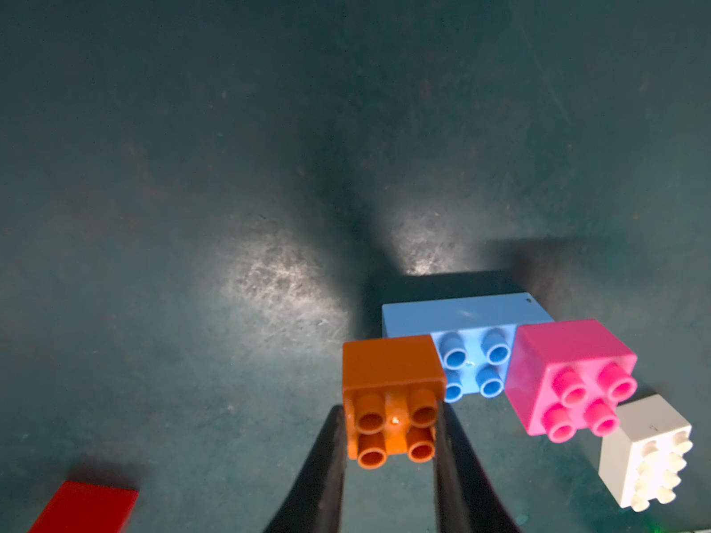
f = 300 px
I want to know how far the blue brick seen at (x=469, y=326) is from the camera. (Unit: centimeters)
10.7 cm

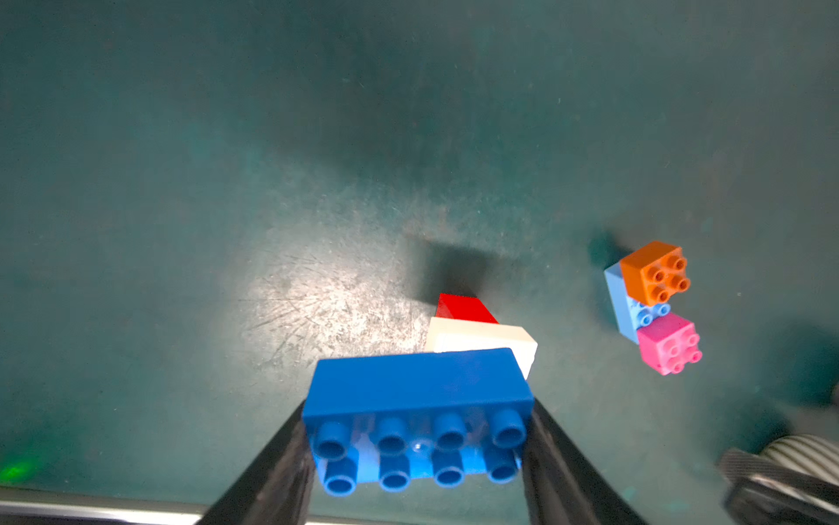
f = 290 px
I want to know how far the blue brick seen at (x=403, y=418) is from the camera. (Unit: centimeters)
7.8 cm

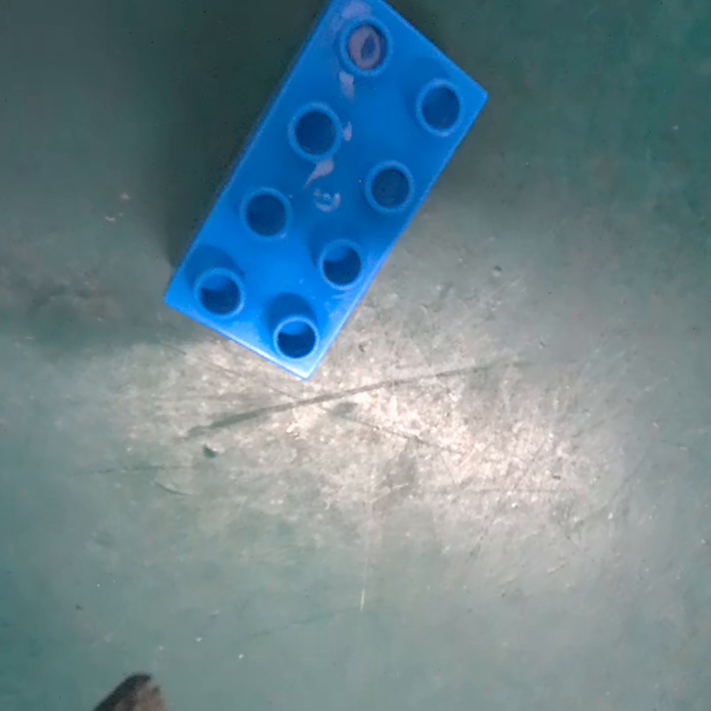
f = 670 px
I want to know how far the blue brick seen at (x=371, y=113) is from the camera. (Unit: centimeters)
11.7 cm

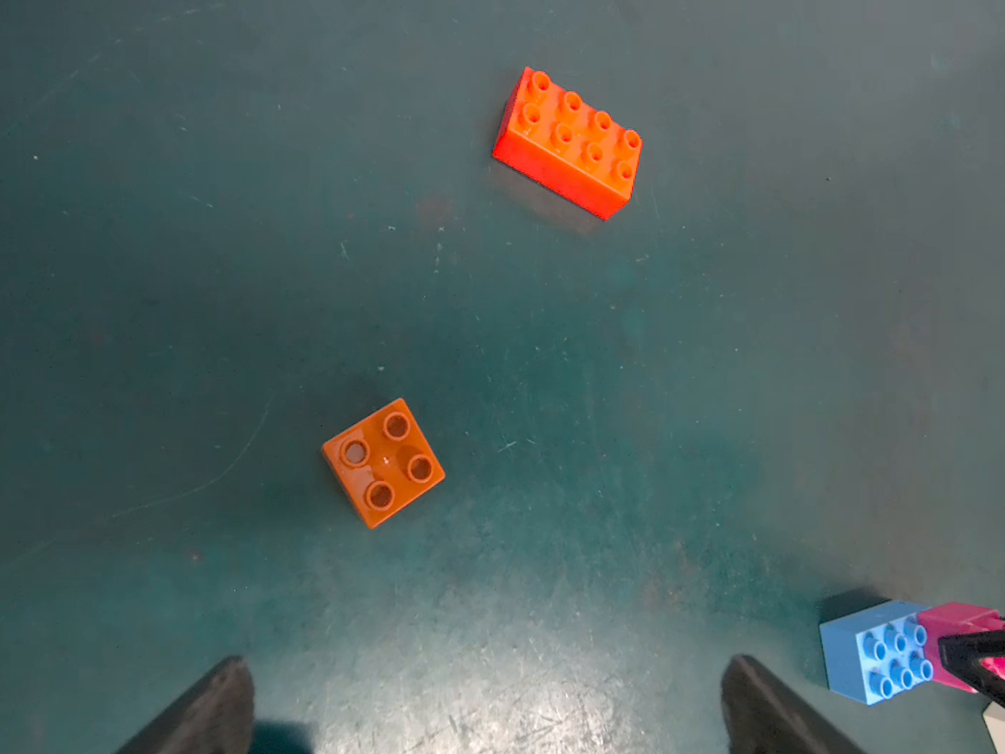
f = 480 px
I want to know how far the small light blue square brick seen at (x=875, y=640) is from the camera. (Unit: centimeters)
23.1 cm

